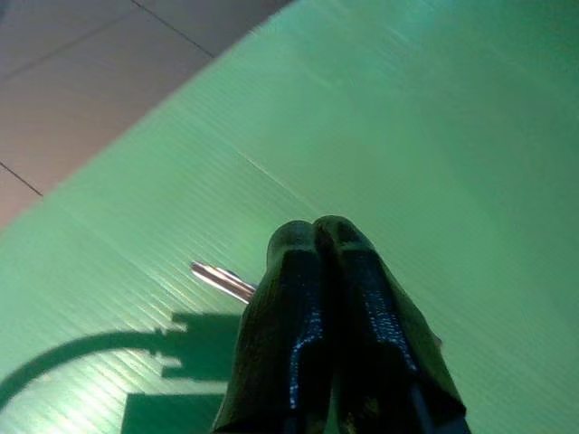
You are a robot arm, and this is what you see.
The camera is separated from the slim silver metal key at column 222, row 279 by 13.3cm.
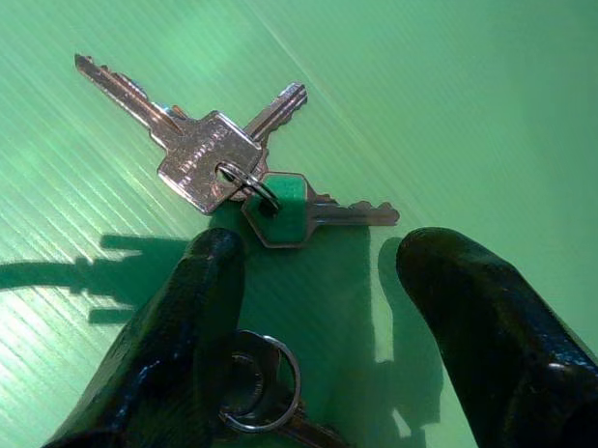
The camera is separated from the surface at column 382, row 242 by 13.5cm.
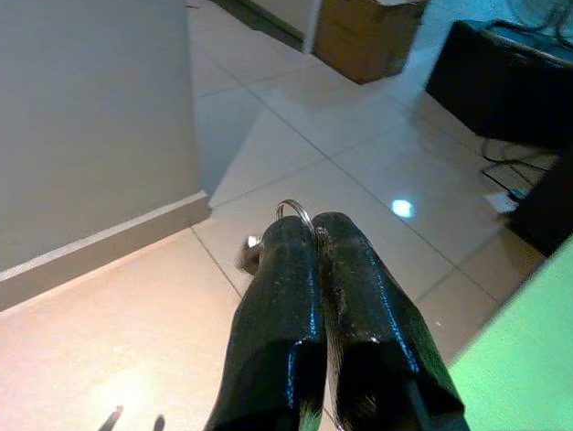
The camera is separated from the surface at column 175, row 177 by 87.3cm.
